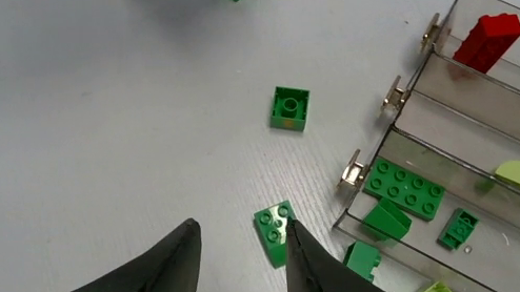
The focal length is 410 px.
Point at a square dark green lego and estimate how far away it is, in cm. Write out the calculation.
Pixel: (292, 101)
Opposite edges: (287, 128), (292, 88)
Size in pixels = √((292 − 287)² + (128 − 88)²) = 40 px
Real size ≈ 3.6 cm
Depth = focal length × real size / size in pixels = 410 × 3.6 / 40 = 36.9 cm
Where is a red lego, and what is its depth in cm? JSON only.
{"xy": [495, 35], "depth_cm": 33.8}
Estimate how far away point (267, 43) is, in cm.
41.5
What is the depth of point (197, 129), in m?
0.388
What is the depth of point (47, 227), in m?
0.362
